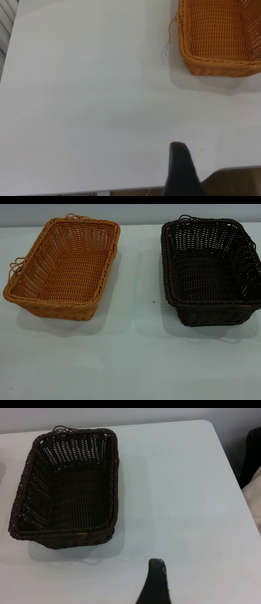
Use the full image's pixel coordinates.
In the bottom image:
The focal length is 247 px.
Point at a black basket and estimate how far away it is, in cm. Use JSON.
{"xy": [67, 489], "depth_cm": 64.6}
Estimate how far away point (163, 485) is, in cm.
65.8
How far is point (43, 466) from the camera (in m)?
0.64
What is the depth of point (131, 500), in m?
0.63
